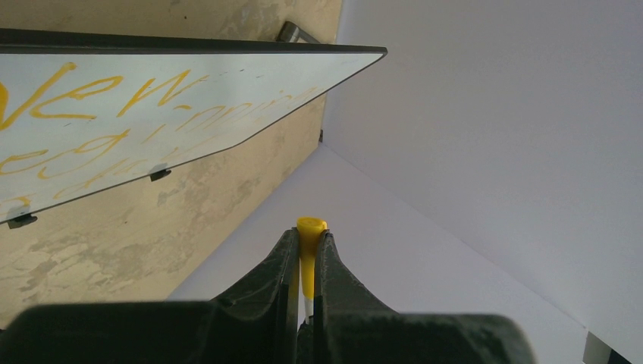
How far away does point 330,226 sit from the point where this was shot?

93.4 centimeters.

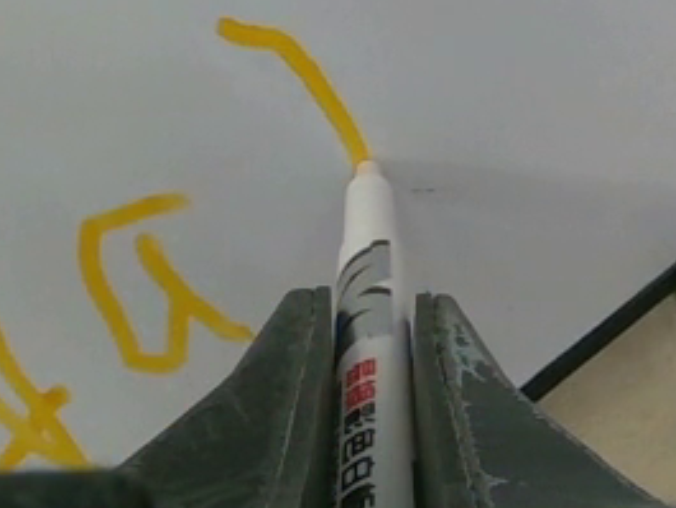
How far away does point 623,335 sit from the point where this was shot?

24.8 centimeters.

